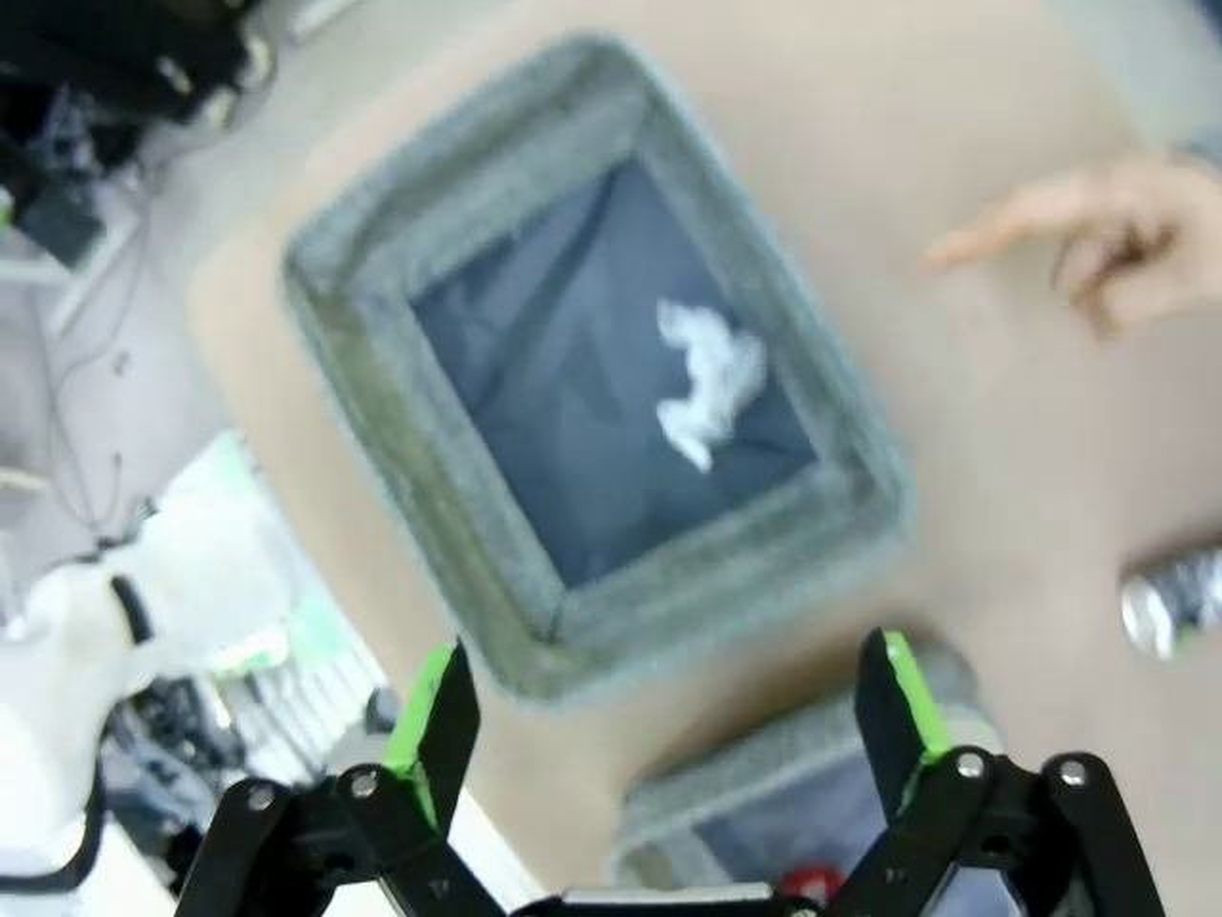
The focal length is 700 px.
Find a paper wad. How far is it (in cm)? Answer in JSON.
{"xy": [707, 383], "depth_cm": 33.8}
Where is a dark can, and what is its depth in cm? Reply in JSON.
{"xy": [1175, 602], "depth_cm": 29.0}
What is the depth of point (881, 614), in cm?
37.1
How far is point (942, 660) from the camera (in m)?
0.343
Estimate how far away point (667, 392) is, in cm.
37.7
